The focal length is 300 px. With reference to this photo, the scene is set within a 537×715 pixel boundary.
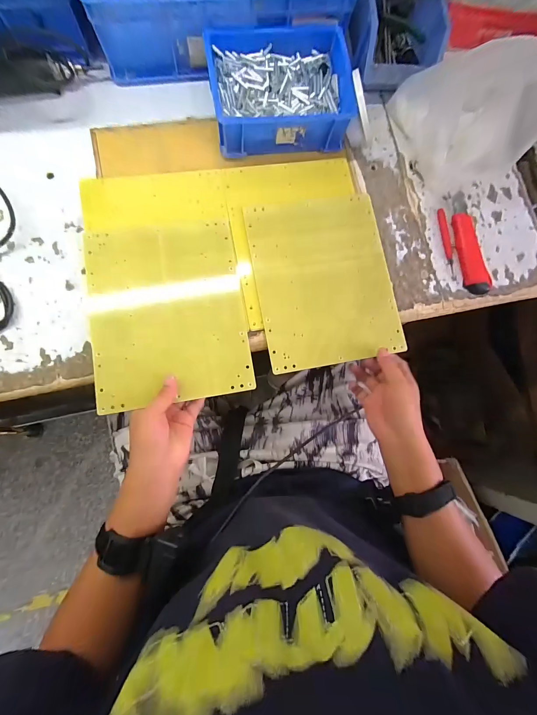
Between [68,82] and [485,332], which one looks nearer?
[68,82]

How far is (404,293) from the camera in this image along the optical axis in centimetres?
44.2

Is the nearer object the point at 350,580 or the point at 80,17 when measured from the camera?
the point at 350,580

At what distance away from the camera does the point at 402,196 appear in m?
0.464

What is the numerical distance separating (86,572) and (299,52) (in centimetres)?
72.6

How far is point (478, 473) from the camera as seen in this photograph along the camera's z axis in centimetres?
89.3

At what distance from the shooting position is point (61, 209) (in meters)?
0.410

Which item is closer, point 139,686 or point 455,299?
point 139,686

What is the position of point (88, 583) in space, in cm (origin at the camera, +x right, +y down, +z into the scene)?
(-18.7, 23.5, 30.9)

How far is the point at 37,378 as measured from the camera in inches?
14.66

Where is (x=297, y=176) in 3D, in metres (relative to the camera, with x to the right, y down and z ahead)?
(0.044, -0.271, 0.444)

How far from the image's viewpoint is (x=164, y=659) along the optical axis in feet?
0.707

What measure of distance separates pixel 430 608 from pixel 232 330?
33.7 cm

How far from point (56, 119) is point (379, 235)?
0.492m

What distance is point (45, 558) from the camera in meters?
1.003

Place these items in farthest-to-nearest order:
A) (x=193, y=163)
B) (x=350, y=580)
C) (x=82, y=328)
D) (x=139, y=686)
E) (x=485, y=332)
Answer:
(x=485, y=332)
(x=193, y=163)
(x=82, y=328)
(x=350, y=580)
(x=139, y=686)

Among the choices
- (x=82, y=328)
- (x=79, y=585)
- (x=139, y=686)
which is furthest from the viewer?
(x=82, y=328)

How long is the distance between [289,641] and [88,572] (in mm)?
231

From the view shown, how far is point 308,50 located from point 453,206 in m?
0.316

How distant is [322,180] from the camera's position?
44.9cm

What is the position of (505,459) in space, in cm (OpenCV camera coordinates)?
(67.3, 29.0, 84.6)

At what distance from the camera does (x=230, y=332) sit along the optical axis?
39.5 centimetres

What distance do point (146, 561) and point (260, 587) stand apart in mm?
130
